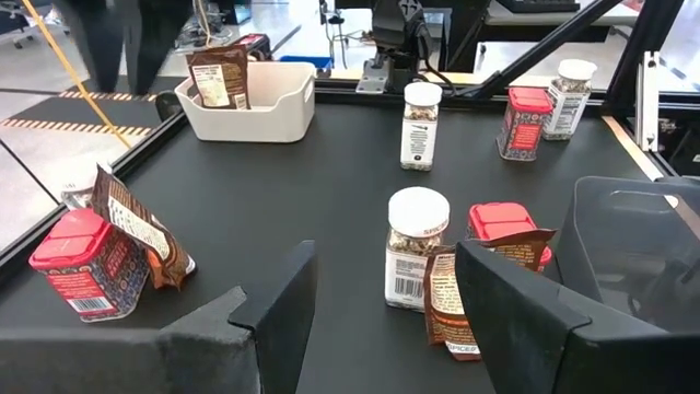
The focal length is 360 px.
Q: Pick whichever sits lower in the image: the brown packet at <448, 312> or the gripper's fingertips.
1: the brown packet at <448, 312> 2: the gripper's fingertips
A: 1: the brown packet at <448, 312>
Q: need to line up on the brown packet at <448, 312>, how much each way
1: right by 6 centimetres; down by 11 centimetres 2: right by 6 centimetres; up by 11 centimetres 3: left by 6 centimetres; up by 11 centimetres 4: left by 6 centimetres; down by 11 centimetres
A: 1: right by 6 centimetres; down by 11 centimetres
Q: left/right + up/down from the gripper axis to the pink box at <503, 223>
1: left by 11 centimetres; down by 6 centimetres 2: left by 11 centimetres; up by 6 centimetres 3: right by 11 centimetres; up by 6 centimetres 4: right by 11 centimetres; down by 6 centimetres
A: 4: right by 11 centimetres; down by 6 centimetres
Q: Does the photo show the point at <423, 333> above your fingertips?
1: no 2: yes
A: 1: no
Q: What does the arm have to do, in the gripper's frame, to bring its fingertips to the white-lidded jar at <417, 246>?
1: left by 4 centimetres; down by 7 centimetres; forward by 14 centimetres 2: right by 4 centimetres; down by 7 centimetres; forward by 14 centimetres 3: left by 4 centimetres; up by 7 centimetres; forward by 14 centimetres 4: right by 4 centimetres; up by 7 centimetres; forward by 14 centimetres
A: 2: right by 4 centimetres; down by 7 centimetres; forward by 14 centimetres
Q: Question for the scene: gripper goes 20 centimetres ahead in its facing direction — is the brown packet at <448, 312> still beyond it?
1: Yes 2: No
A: 2: No
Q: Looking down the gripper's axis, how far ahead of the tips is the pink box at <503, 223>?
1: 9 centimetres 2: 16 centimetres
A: 2: 16 centimetres
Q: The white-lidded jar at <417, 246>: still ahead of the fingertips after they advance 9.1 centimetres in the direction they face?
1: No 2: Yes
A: 2: Yes
